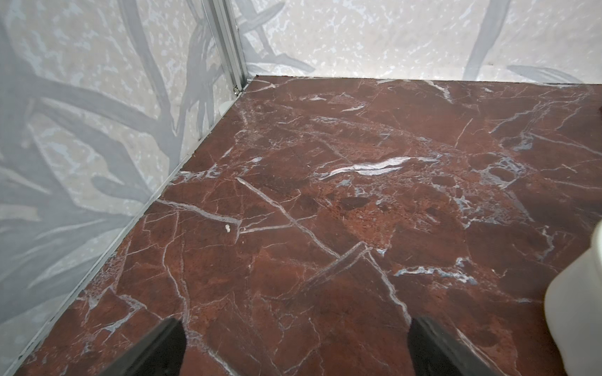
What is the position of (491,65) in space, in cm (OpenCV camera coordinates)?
(27.4, -16.4, 35.3)

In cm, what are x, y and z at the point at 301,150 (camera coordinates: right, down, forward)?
(0.0, -4.1, 28.1)

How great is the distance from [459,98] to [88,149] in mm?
444

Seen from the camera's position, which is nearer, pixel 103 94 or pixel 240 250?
pixel 240 250

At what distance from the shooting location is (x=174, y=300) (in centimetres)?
18.1

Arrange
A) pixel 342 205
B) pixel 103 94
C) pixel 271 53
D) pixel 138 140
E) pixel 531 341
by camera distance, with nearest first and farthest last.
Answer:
1. pixel 531 341
2. pixel 342 205
3. pixel 103 94
4. pixel 138 140
5. pixel 271 53

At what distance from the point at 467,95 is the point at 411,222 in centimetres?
21.9

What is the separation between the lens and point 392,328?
15.6 cm

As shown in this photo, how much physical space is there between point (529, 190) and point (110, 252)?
0.385 meters

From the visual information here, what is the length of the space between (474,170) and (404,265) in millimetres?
127

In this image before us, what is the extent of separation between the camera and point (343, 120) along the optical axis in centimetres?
31.2

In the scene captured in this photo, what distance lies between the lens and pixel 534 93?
12.12 inches

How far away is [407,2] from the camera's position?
334mm

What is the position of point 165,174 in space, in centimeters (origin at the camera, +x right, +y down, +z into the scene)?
(-20.0, -1.9, 34.3)

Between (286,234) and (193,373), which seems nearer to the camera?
(193,373)

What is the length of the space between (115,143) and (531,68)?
552 mm

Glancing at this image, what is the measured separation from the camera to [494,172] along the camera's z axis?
233 mm

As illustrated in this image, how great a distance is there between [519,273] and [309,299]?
0.151 meters

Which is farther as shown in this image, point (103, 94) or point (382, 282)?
point (103, 94)

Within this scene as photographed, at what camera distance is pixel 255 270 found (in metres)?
0.191

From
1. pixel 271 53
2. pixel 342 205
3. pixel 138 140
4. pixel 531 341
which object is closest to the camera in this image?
pixel 531 341

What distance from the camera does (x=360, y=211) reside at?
21.9 centimetres

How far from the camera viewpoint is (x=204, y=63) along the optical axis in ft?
1.282
